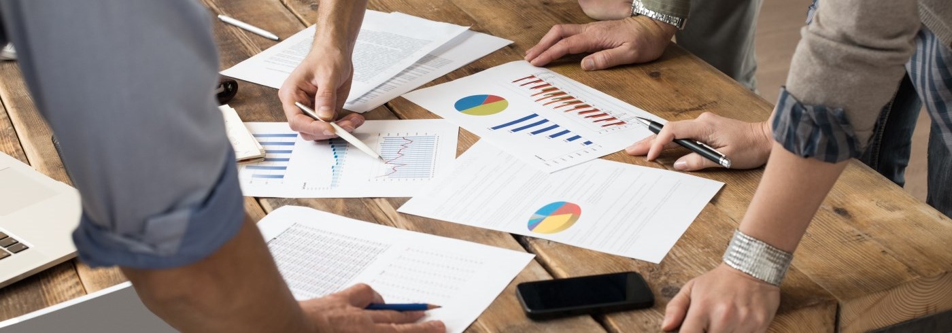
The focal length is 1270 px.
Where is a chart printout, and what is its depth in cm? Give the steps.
Location: (568, 202)
Endpoints: (402, 206), (700, 211)
Span in the image = √((700 - 402)² + (211 - 206)²) = 298 px
Actual span ≈ 27.0 cm
Distance = focal length · actual span / span in the image = 1270 · 27.0 / 298 = 115.1 cm
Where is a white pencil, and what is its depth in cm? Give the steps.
Location: (341, 132)
Endpoints: (294, 102), (385, 162)
Span in the image = √((385 - 294)² + (162 - 102)²) = 109 px
Actual span ≈ 10.8 cm
Distance = focal length · actual span / span in the image = 1270 · 10.8 / 109 = 125.8 cm
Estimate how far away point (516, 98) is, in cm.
134.9
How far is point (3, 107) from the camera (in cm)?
137.2
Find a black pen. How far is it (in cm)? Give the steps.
Location: (690, 145)
Endpoints: (635, 117), (729, 164)
Span in the image = √((729 - 635)² + (164 - 117)²) = 105 px
Actual span ≈ 10.0 cm
Distance = focal length · actual span / span in the image = 1270 · 10.0 / 105 = 121.0 cm
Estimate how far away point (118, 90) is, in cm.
72.1
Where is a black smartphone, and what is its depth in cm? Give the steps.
Location: (585, 295)
Endpoints: (519, 300), (650, 290)
Span in the image = √((650 - 519)² + (300 - 290)²) = 131 px
Actual span ≈ 10.7 cm
Distance = focal length · actual span / span in the image = 1270 · 10.7 / 131 = 103.7 cm
